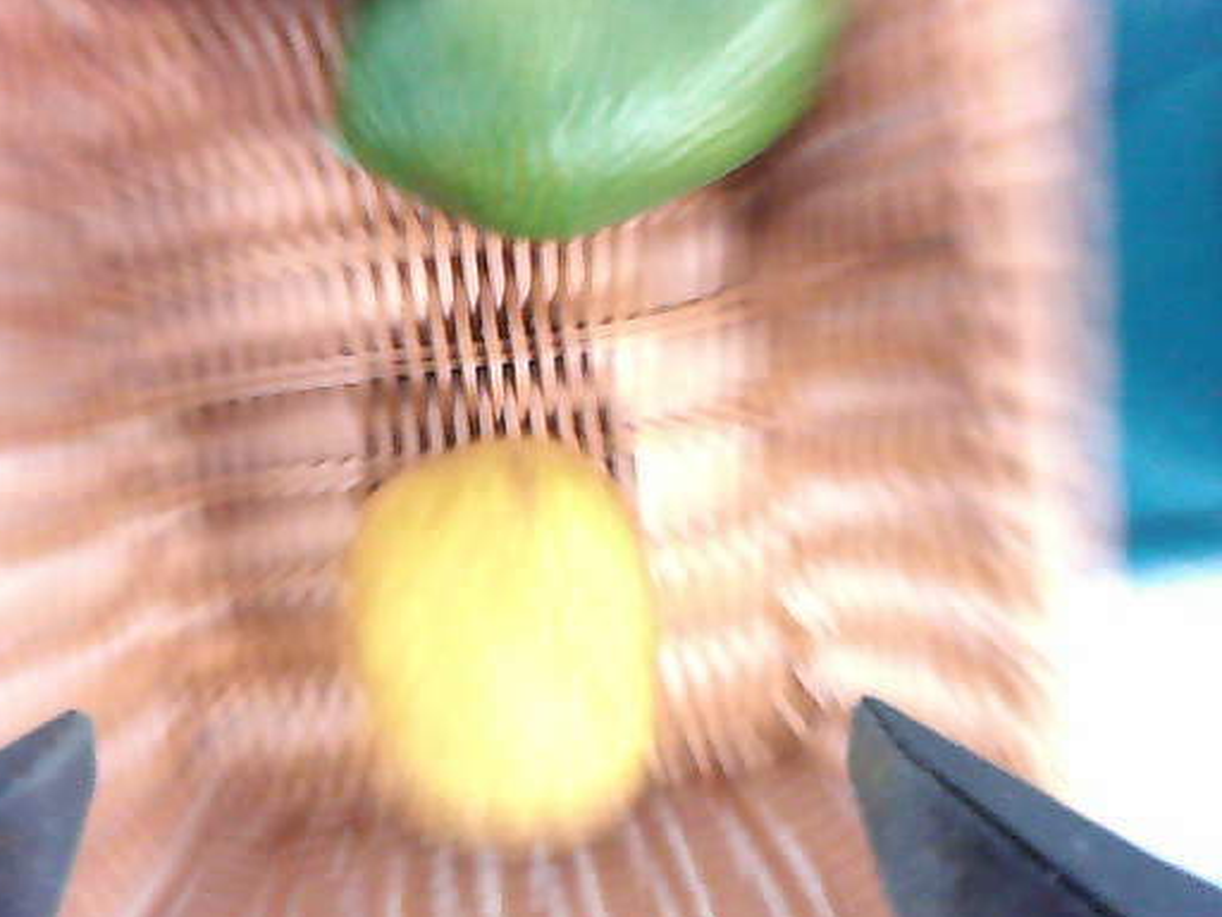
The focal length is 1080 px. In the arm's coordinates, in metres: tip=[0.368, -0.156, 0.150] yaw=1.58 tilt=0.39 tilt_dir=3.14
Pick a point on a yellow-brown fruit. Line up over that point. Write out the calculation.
Yellow-brown fruit: pixel (507, 643)
Where the gripper would land: (481, 656)
Offset right in the picture ≈ 0.005 m
Offset up in the picture ≈ 0.002 m
Picture right, in the arm's axes = (cos(yaw), sin(yaw)) = (cos(1.58), sin(1.58)) = (-0.009, 1.000)
Picture up, in the arm's axes = (-sin(yaw), cos(yaw)) = (-1.000, -0.009)
Move = offset right × picture right + offset up × picture up = 0.005 × (-0.009, 1.000) + 0.002 × (-1.000, -0.009) = (-0.002, 0.005) m
New position = tip + move = (0.368, -0.156) + (-0.002, 0.005) = (0.366, -0.151) m
Distance to move = √((-0.002)² + 0.005²) = 0.005 m
Lined up before the move (within 0.02 m)? 0.005 < 0.02, so yes
